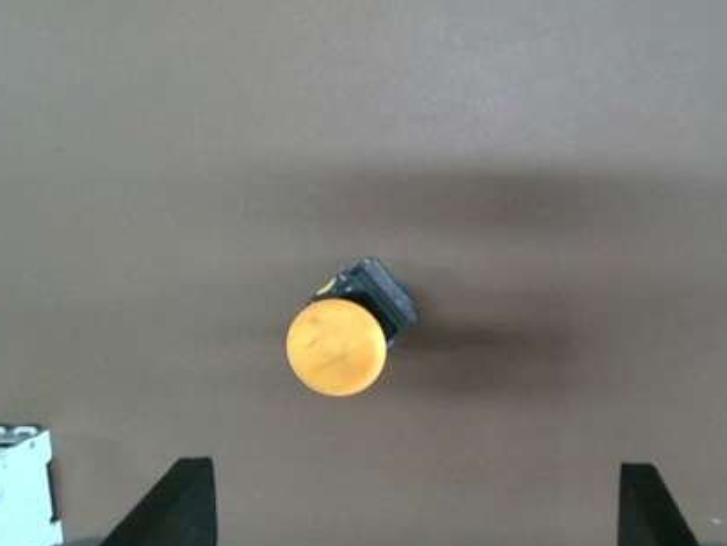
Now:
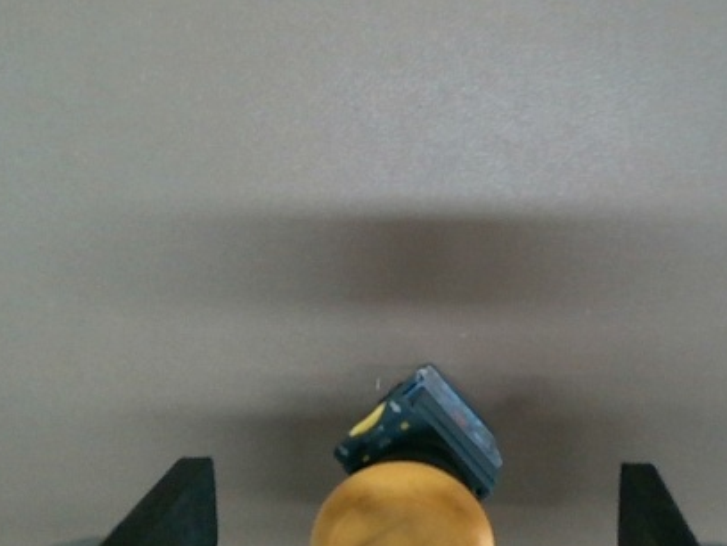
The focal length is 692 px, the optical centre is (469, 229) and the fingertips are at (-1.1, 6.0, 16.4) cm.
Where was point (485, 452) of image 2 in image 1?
[403, 311]
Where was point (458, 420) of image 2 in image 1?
[388, 291]
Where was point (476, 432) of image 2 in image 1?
[400, 300]
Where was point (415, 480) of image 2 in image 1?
[342, 308]
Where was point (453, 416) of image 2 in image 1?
[384, 289]
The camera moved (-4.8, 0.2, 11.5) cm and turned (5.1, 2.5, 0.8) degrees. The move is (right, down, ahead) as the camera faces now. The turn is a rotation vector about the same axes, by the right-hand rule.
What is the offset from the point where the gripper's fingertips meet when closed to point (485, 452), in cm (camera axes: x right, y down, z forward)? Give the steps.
Match in image 1: (403, 311)
Lens distortion: small
With the camera's turn undone = (403, 311) rotated by (-5.1, -2.5, -0.8) degrees = (373, 376)
Disparity in x = 373 - 485 = -112 px
Pixels from centre = 373 - 469 = -96 px
Depth = (focal length * move right - pixels from centre * move ahead) / disparity = (692 * (-4.8) - (-96) * 11.5) / (-112) = (-3321.6 - (-1104)) / (-112) = -2217.6 / (-112) = 19.8 cm
Right of the camera = (x - centre x) * depth / focal length = (485 - 469) * 19.8 / 692 = 0.5 cm
Down from the camera = (y - centre y) * depth / focal length = (452 - 229) * 19.8 / 692 = 6.4 cm
Offset = (right, down, depth) - fingertips = (0.5, 6.4, 19.8) - (-1.1, 6.0, 16.4) = (1.6, 0.4, 3.4) cm
Would the fingertips close on that exact spot? no
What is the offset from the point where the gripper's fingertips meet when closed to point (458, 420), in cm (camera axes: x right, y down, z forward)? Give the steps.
Match in image 1: (388, 291)
Lens distortion: small
With the camera's turn undone = (388, 291) rotated by (-5.1, -2.5, -0.8) degrees = (357, 356)
Disparity in x = 357 - 458 = -101 px
Pixels from centre = 357 - 469 = -112 px
Depth = (focal length * move right - pixels from centre * move ahead) / disparity = (692 * (-4.8) - (-112) * 11.5) / (-101) = (-3321.6 - (-1288)) / (-101) = -2033.6 / (-101) = 20.1 cm
Right of the camera = (x - centre x) * depth / focal length = (458 - 469) * 20.1 / 692 = -0.3 cm
Down from the camera = (y - centre y) * depth / focal length = (420 - 229) * 20.1 / 692 = 5.5 cm
Offset = (right, down, depth) - fingertips = (-0.3, 5.5, 20.1) - (-1.1, 6.0, 16.4) = (0.8, -0.5, 3.7) cm
Would the fingertips close on that exact spot? no
